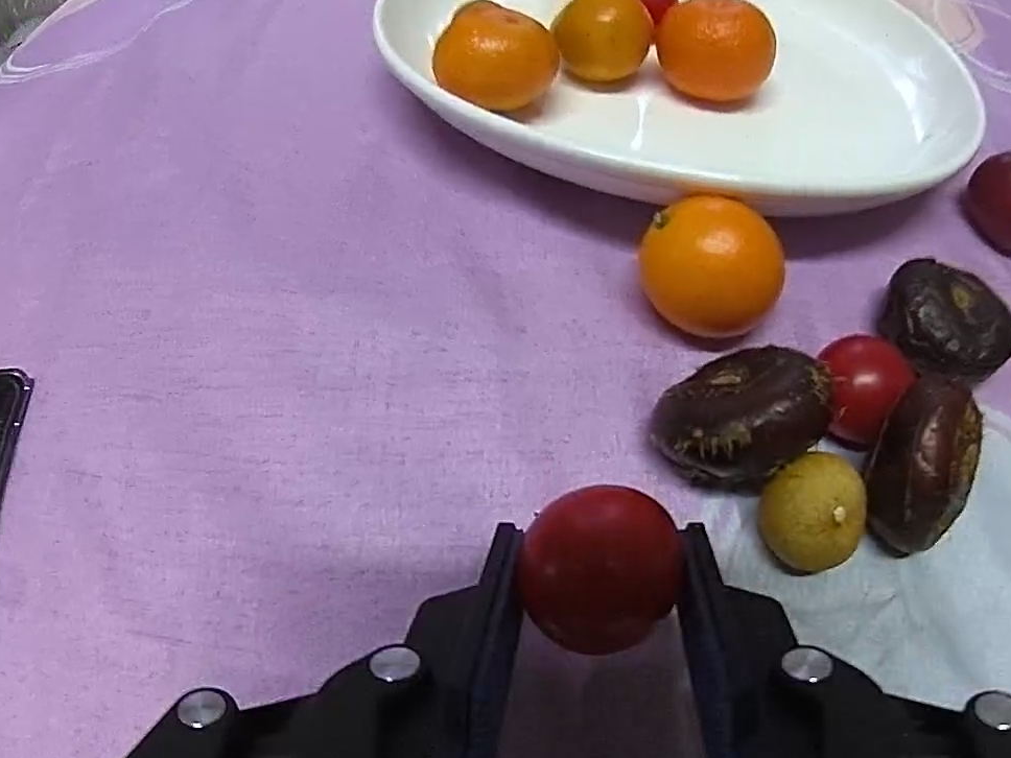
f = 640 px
Seen from the camera, does reaching the dull green-brown round fruit at x=813, y=512 from its right put the hand between the red tomato at x=597, y=573 and the dull green-brown round fruit at x=813, y=512?
Answer: No.
Interpolating halfway from the dull green-brown round fruit at x=813, y=512 toward the red tomato at x=597, y=573, is the new point to the left or right of where you started?
Answer: Left.
